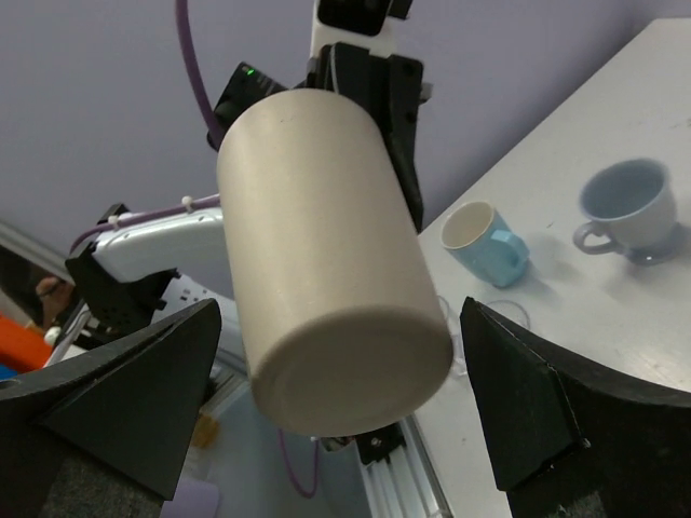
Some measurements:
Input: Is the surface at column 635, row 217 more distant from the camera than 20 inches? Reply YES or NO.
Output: NO.
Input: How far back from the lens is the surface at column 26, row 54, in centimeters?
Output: Roughly 59.7 centimeters.
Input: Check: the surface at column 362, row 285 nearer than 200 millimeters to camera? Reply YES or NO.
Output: YES.
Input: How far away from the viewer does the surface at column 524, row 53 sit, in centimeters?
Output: About 75.7 centimeters from the camera.
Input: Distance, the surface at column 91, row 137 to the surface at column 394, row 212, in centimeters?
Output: roughly 69.7 centimeters
